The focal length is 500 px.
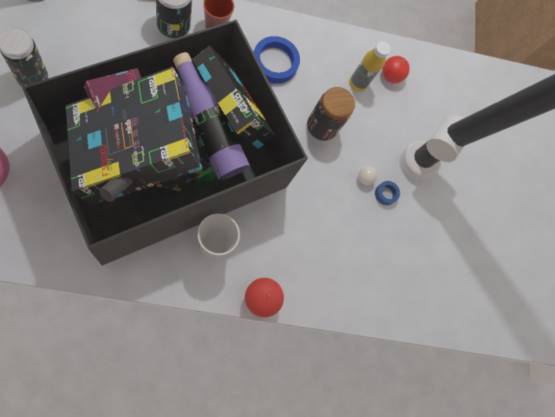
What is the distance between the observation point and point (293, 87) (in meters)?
1.12

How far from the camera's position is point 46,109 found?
0.91 metres

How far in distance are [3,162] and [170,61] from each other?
1.197 ft

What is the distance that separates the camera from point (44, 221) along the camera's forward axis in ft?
3.05

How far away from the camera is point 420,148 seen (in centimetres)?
107.4

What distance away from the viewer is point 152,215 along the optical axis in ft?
3.19

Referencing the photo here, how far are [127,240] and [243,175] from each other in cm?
29.5

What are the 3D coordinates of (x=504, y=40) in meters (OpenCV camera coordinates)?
(0.905, -0.671, 2.048)

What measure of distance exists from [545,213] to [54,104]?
106.7 cm

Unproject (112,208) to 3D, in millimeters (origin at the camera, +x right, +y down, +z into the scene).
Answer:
(-322, -1, 960)

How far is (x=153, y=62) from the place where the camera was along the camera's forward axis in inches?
36.60

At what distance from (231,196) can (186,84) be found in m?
0.21

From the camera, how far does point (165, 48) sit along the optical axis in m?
0.91

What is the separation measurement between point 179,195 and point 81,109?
0.847 ft

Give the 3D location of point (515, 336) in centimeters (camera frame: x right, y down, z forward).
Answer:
(49.4, 26.6, 106.7)

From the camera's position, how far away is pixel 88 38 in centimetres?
104.7

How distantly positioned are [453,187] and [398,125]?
18.4cm

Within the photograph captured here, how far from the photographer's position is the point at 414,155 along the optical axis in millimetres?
1092
